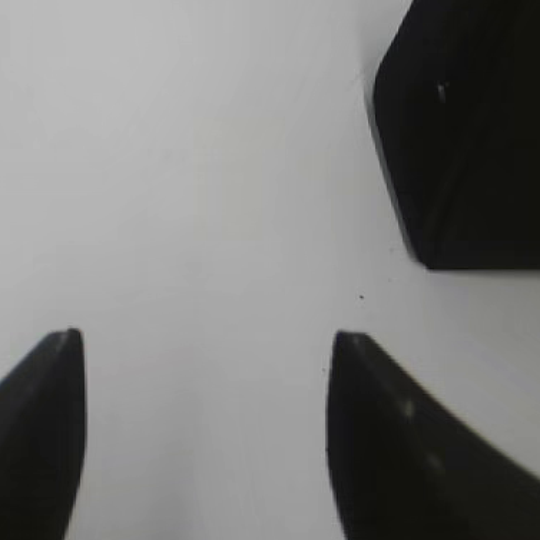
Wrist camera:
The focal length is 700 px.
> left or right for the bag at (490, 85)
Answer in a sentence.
To bring the tool in line with the bag at (490, 85), nudge it right.
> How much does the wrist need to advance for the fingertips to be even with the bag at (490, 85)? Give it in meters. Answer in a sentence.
The forward distance from the fingertips along the tool axis to the bag at (490, 85) is 0.241 meters.
